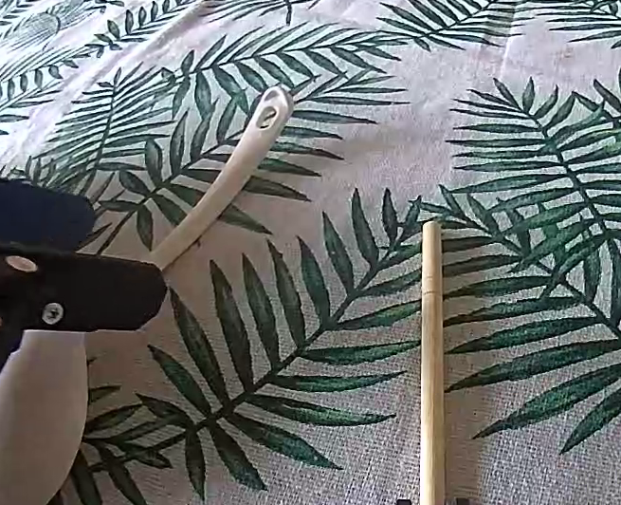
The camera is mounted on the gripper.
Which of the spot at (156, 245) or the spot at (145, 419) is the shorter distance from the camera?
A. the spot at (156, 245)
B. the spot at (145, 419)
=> B. the spot at (145, 419)
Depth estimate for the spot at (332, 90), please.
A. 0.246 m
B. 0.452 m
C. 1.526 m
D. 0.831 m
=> A. 0.246 m
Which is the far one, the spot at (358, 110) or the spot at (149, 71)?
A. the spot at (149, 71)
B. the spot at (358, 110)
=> A. the spot at (149, 71)
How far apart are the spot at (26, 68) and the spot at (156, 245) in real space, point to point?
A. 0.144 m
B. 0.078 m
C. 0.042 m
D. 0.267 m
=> D. 0.267 m
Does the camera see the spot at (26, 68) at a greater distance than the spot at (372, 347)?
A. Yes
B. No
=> A. Yes
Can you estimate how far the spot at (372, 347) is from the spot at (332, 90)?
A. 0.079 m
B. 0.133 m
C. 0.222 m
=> B. 0.133 m
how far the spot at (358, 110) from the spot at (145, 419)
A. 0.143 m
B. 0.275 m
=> A. 0.143 m
